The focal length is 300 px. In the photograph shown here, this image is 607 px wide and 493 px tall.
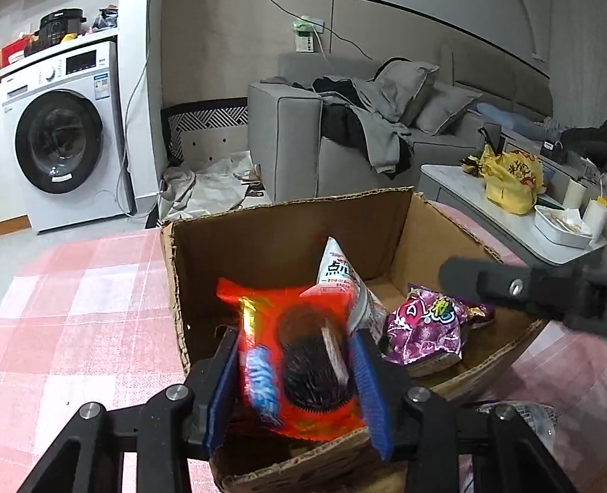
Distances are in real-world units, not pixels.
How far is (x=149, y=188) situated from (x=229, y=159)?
0.771 metres

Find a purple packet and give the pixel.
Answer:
[425,333]

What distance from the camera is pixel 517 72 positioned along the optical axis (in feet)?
8.902

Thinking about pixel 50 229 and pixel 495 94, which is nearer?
pixel 50 229

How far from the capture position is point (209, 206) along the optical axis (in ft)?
5.206

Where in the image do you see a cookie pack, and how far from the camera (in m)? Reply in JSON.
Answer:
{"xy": [297, 368], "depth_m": 0.110}

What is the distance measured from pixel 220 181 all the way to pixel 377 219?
67.35 inches

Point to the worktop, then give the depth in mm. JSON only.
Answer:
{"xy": [76, 323], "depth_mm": 289}

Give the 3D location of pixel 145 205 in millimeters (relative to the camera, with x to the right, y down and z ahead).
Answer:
(-908, -247, 1574)

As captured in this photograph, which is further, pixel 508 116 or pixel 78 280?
pixel 508 116

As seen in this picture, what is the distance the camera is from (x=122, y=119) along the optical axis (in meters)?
1.331

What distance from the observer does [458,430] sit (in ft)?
0.208

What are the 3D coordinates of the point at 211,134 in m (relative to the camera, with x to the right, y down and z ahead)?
(-0.683, -0.845, 2.105)

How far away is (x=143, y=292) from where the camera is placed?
0.346 m

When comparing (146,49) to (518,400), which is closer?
(518,400)

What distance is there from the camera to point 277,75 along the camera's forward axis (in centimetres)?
202.9

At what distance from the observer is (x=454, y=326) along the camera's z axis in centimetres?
21.2

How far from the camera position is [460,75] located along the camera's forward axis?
99.21 inches

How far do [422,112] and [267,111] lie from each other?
1.221 m

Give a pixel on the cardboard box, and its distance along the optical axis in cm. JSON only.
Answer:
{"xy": [288, 240], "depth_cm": 28.3}

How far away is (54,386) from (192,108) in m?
2.162
